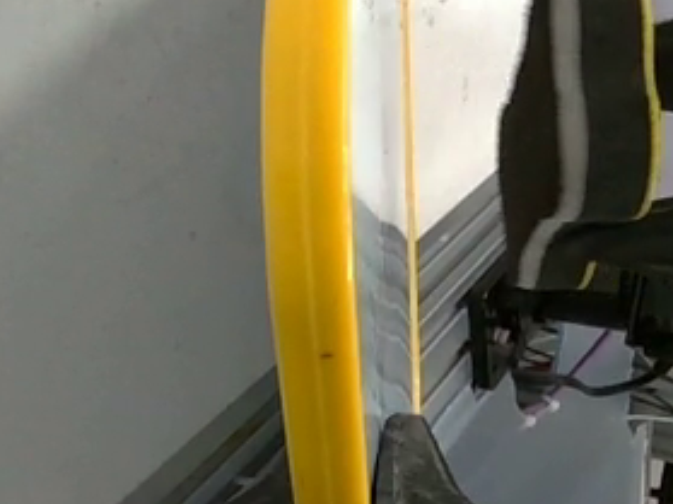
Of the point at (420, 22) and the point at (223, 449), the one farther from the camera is the point at (420, 22).
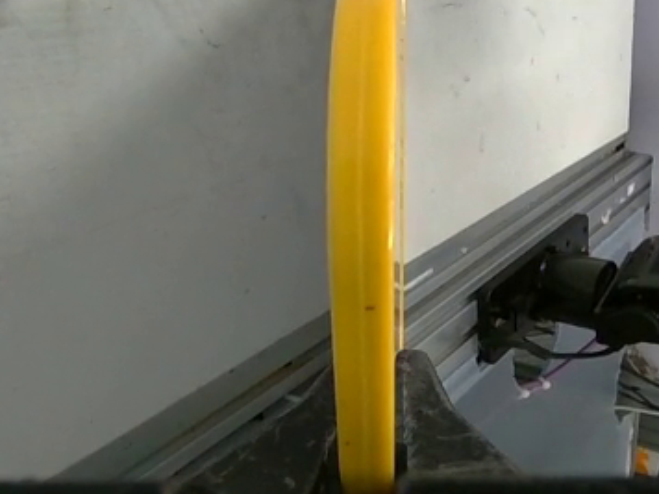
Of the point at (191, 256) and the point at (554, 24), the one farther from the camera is the point at (554, 24).
